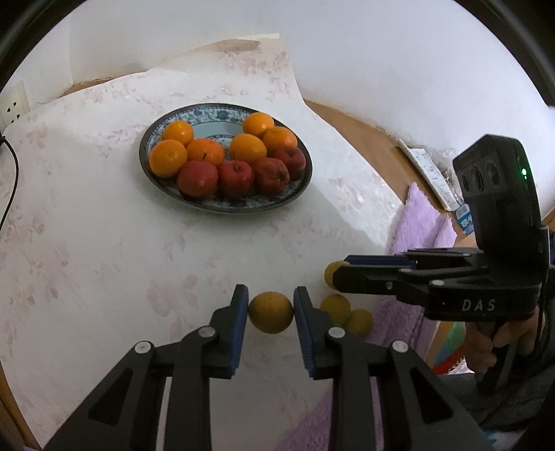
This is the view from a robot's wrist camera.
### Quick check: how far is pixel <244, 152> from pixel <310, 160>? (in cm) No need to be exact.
8

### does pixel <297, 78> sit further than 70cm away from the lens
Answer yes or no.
no

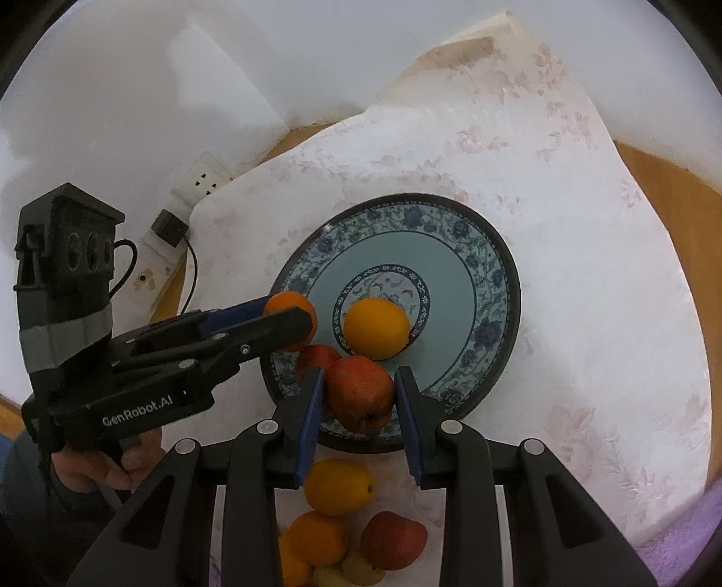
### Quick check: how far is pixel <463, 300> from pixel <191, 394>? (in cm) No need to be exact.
14

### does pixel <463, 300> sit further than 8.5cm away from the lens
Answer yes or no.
yes

